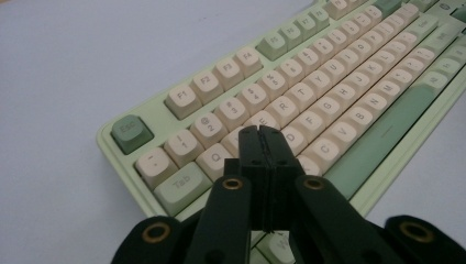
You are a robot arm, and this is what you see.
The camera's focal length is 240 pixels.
Question: If the green space bar seen at (348, 173) were nudged slightly to the left in the image, would the gap between it and the green Esc key seen at (131, 134) in the photo shrink?
Answer: yes

Question: After turning the image 90 degrees clockwise, is the green Esc key seen at (131, 134) below or above the green space bar seen at (348, 173)?
Answer: above

